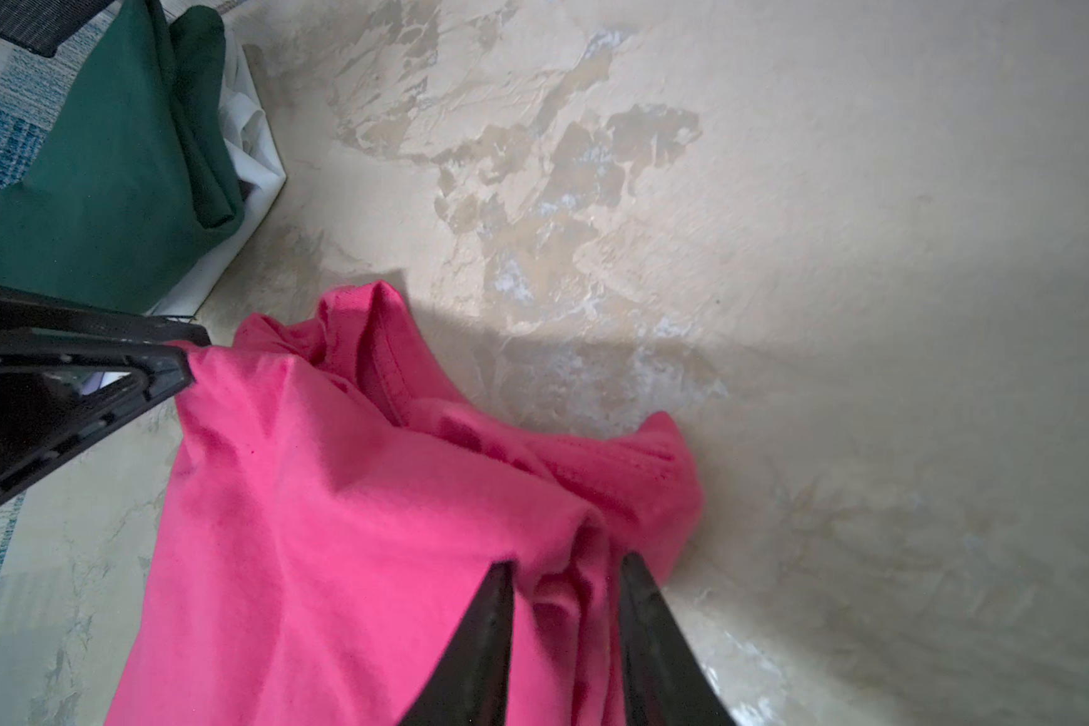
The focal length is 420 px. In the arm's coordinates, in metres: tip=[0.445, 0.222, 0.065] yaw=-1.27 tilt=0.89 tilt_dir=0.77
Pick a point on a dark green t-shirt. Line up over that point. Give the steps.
Dark green t-shirt: at (102, 189)
Spot straight below the gripper: (580, 579)
Error right in the image ≈ -0.333 m
Error up in the image ≈ 0.198 m
Image right, in the arm's axes = (cos(yaw), sin(yaw)) = (cos(-1.27), sin(-1.27)) = (0.296, -0.955)
Image up, in the arm's axes = (-sin(yaw), cos(yaw)) = (0.955, 0.296)
Move = error right × image right + error up × image up = -0.333 × (0.296, -0.955) + 0.198 × (0.955, 0.296) = (0.091, 0.377) m
Target = tip + move = (0.445, 0.222) + (0.091, 0.377) = (0.536, 0.599) m
Length of the move = √(0.091² + 0.377²) = 0.388 m
Lined up already (within 0.02 m)? 0.388 ≥ 0.02, so no
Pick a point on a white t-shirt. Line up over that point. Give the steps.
White t-shirt: at (258, 138)
Spot straight below the gripper: (580, 579)
Error right in the image ≈ -0.260 m
Error up in the image ≈ 0.244 m
Image right, in the arm's axes = (cos(yaw), sin(yaw)) = (cos(-1.27), sin(-1.27)) = (0.296, -0.955)
Image up, in the arm's axes = (-sin(yaw), cos(yaw)) = (0.955, 0.296)
Move = error right × image right + error up × image up = -0.260 × (0.296, -0.955) + 0.244 × (0.955, 0.296) = (0.156, 0.321) m
Target = tip + move = (0.445, 0.222) + (0.156, 0.321) = (0.601, 0.543) m
Length of the move = √(0.156² + 0.321²) = 0.357 m
Lined up already (within 0.02 m)? 0.357 ≥ 0.02, so no
